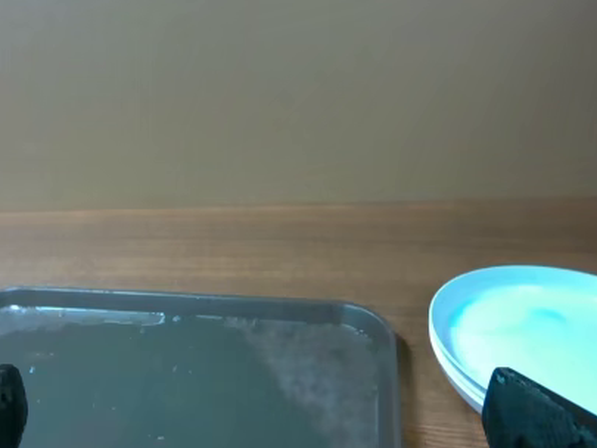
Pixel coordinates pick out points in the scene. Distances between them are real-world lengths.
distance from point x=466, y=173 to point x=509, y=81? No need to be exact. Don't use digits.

One hundred fifteen millimetres.

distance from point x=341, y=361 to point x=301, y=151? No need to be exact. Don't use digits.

Three hundred seven millimetres.

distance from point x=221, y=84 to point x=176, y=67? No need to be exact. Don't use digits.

Fifty-nine millimetres.

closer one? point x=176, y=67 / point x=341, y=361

Point x=341, y=361.

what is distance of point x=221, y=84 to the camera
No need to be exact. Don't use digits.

Five hundred seventy millimetres.

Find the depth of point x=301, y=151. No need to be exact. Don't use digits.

Six hundred four millimetres.

